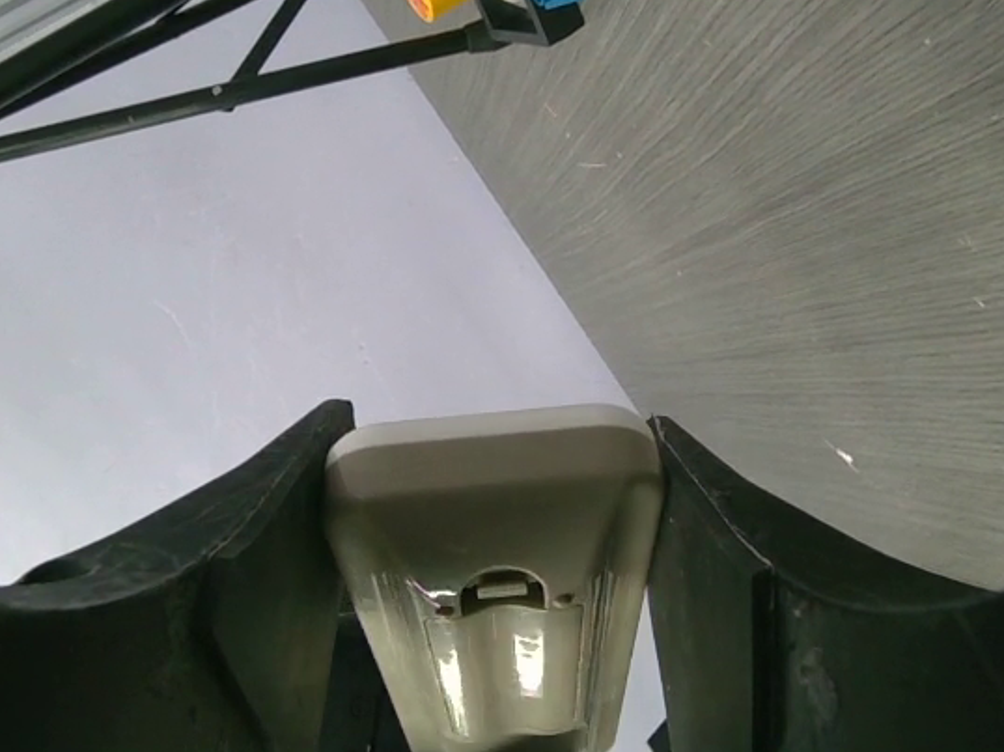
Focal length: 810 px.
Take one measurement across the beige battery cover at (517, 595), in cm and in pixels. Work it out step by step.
Physical size ≈ 4.6 cm
Edges: (356, 610), (645, 584)
Apparent size = √((645 - 356)² + (610 - 584)²) = 290 px
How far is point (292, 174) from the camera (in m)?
0.748
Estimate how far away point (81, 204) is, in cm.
72.0
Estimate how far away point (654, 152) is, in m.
0.380
